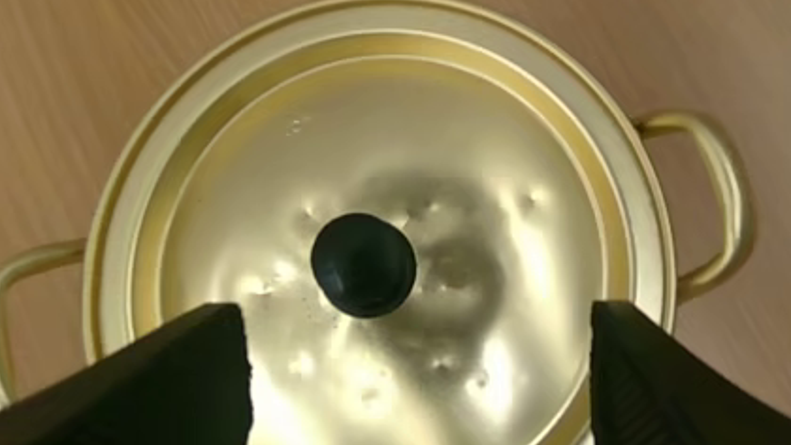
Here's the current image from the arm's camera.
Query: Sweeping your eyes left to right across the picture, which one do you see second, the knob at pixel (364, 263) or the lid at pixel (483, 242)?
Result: The lid.
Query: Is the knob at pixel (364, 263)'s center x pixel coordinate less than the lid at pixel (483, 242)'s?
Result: Yes.
